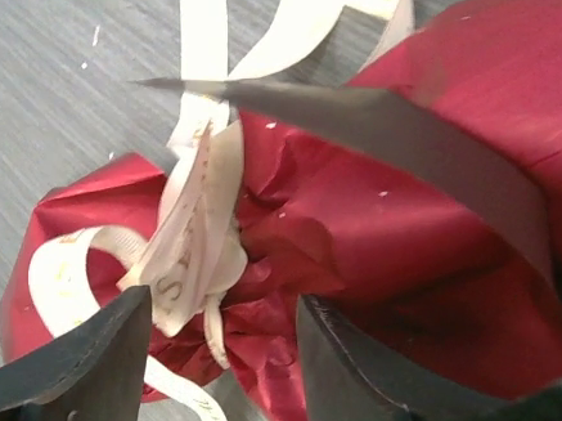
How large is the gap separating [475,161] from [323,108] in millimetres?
33

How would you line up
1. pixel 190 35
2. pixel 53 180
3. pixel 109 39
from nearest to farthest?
pixel 190 35 → pixel 109 39 → pixel 53 180

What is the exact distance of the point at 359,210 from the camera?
0.424 ft

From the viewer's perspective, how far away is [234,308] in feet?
0.576

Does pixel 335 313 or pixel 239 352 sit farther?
pixel 239 352

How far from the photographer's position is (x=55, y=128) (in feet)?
0.943

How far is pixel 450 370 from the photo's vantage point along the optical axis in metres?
0.134

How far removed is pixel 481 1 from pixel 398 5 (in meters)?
0.054

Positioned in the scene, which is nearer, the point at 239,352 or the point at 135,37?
the point at 239,352

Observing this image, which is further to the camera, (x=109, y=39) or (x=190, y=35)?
(x=109, y=39)

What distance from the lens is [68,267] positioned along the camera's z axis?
0.438 feet

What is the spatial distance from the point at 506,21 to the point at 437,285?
0.217 ft

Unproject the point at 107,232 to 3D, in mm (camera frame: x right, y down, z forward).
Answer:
(-50, 6, 141)

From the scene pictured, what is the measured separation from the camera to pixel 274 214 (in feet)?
0.493

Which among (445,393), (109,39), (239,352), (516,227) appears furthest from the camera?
(109,39)

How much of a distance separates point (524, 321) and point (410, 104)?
0.192 feet

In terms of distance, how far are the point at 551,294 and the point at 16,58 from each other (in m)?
0.316

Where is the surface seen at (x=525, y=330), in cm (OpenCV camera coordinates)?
(5.8, 2.9, 12.5)

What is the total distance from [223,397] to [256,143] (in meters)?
0.126

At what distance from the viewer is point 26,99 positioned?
300mm

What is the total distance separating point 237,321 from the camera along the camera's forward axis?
17.5 cm

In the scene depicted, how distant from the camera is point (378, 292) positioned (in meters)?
0.139

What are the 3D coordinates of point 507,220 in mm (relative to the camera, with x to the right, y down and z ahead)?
(41, 2, 95)
